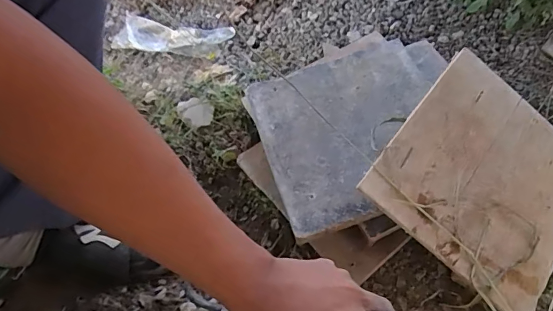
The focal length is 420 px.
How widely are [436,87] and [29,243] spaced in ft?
1.700

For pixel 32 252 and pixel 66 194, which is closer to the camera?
pixel 66 194

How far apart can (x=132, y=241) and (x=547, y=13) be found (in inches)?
27.73

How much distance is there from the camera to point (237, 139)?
2.114ft

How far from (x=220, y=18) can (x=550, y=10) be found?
59.4 cm

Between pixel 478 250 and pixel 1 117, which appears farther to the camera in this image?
pixel 478 250

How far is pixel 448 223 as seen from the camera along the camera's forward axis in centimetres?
45.9

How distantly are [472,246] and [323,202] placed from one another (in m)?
0.183

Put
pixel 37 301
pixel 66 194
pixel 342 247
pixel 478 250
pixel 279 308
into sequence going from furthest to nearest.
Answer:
pixel 37 301
pixel 342 247
pixel 478 250
pixel 279 308
pixel 66 194

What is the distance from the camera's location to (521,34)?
25.88 inches

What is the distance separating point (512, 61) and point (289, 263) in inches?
20.81

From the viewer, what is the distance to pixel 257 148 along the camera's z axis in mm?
617

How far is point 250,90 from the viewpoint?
61.1cm

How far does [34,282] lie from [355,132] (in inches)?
17.94

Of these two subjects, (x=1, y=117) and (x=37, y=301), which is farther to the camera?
(x=37, y=301)

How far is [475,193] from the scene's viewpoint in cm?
46.7

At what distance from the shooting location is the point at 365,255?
20.36 inches

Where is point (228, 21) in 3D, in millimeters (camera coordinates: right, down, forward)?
(-86, -256, 826)

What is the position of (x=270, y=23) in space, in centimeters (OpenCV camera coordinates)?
(-0.7, -24.3, 78.6)

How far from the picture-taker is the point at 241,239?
0.363 meters

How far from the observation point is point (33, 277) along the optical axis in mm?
599

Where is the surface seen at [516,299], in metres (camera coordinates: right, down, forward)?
(0.278, 0.167, 0.447)

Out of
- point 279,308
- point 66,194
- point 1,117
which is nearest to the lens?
point 1,117
